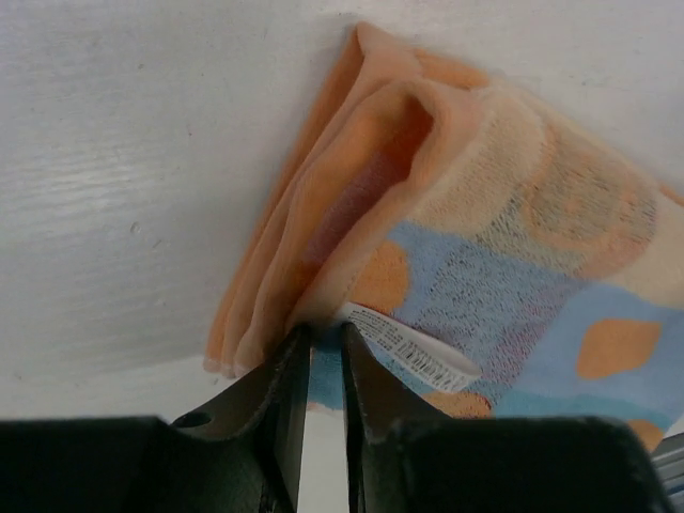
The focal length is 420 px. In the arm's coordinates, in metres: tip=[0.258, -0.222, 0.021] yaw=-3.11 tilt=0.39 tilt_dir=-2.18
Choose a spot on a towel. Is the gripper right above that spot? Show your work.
Towel: pixel (513, 246)
Spot straight below the gripper: (325, 328)
Offset right in the image ≈ 0.067 m
Offset up in the image ≈ 0.027 m
Image right, in the arm's axes = (cos(yaw), sin(yaw)) = (cos(-3.11), sin(-3.11)) = (-1.000, -0.032)
Image up, in the arm's axes = (-sin(yaw), cos(yaw)) = (0.032, -1.000)
Move = offset right · image right + offset up · image up = 0.067 · (-1.000, -0.032) + 0.027 · (0.032, -1.000) = (-0.066, -0.029) m
Goal = tip + move = (0.258, -0.222) + (-0.066, -0.029) = (0.192, -0.251) m
Distance to move = √((-0.066)² + (-0.029)²) = 0.072 m
Lined up (within 0.02 m)? 0.072 ≥ 0.02, so no
